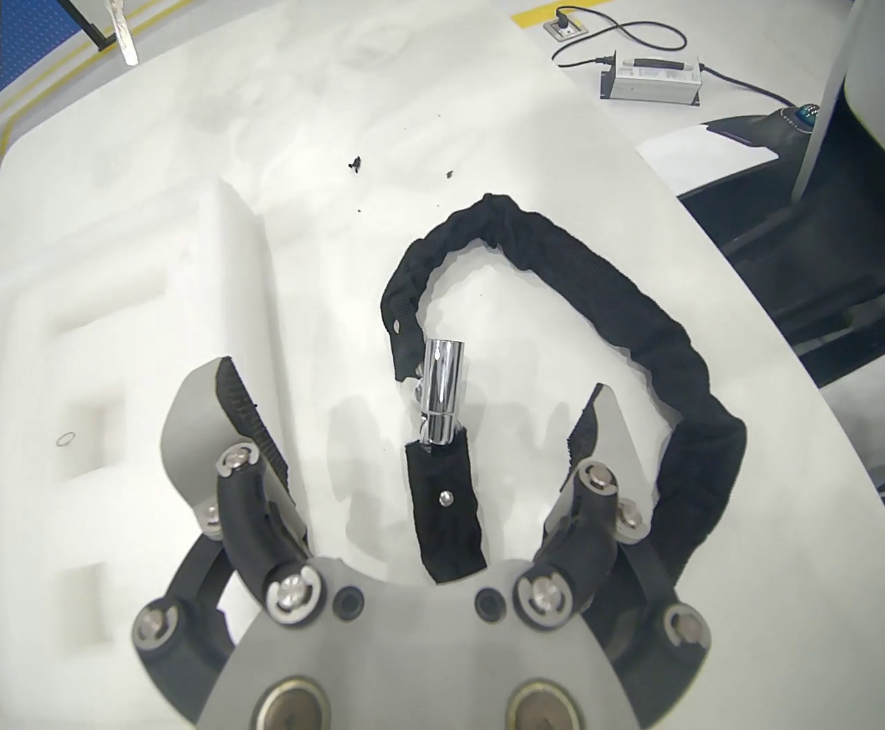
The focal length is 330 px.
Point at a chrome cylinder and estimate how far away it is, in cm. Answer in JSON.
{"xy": [444, 356], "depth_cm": 14.9}
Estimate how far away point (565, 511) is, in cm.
8.1
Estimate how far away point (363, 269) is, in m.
0.22
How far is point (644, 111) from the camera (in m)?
0.97
